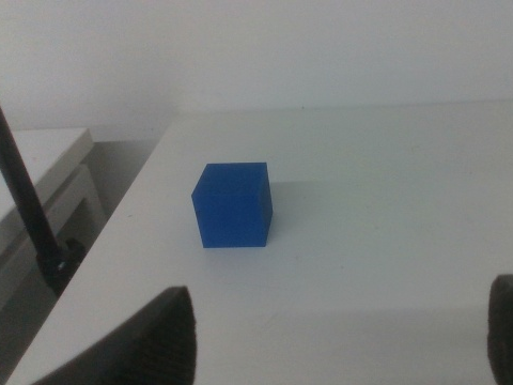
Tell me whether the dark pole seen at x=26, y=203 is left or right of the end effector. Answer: Left
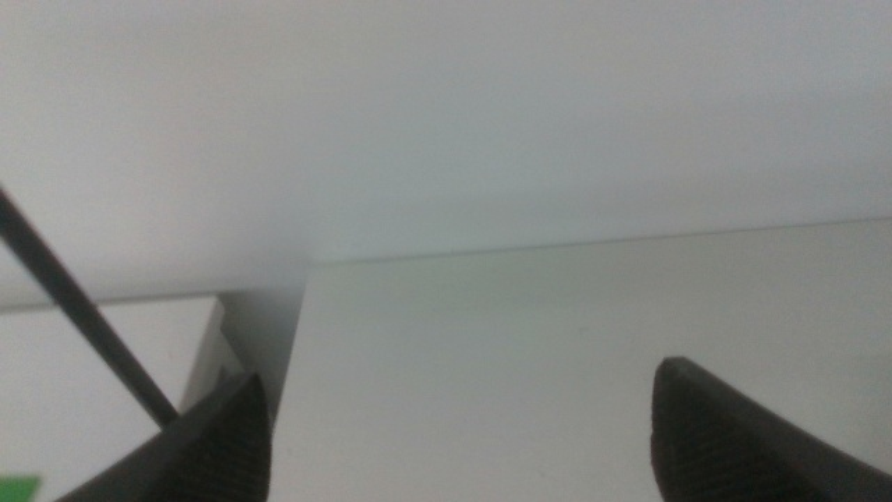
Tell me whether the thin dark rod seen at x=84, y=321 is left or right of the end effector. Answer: Left
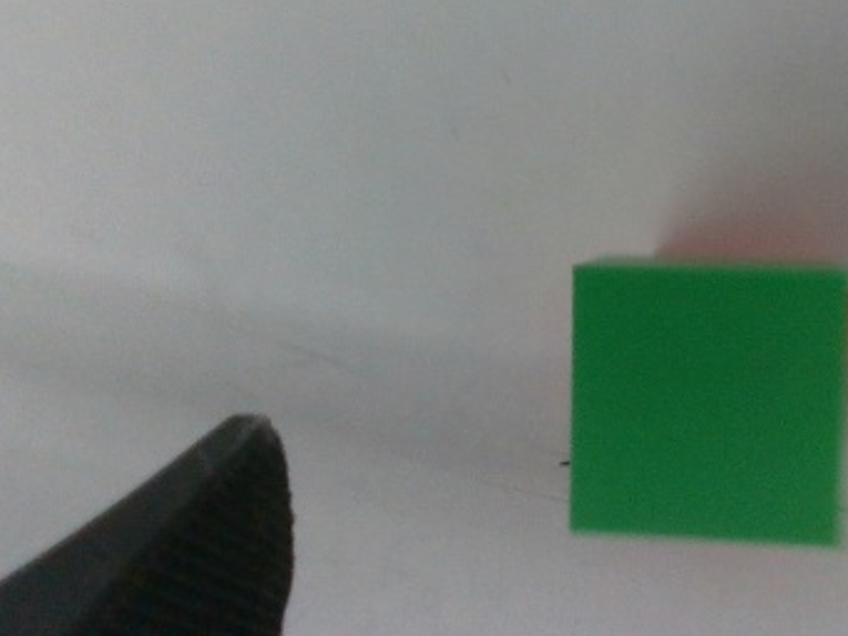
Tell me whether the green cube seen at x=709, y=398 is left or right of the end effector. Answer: Right
